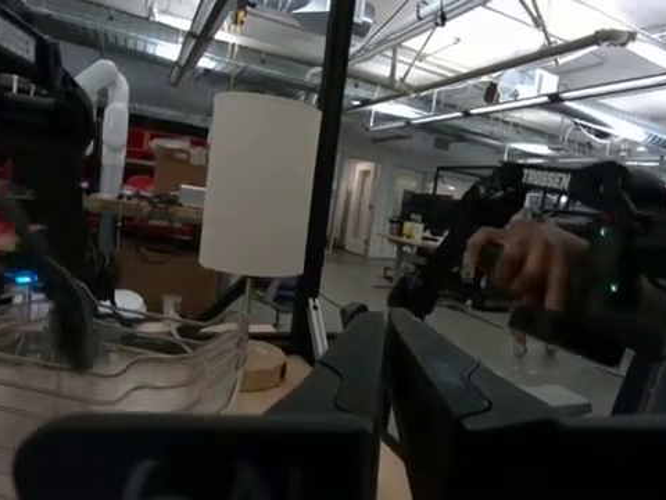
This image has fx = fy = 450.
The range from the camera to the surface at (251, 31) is 4.6 m.
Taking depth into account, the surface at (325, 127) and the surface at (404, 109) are 5.1 m apart.
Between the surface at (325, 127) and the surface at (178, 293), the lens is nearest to the surface at (325, 127).
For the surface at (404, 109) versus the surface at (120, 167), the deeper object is the surface at (404, 109).
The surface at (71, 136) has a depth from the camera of 0.5 m.
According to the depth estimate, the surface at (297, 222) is 0.6 m from the camera.
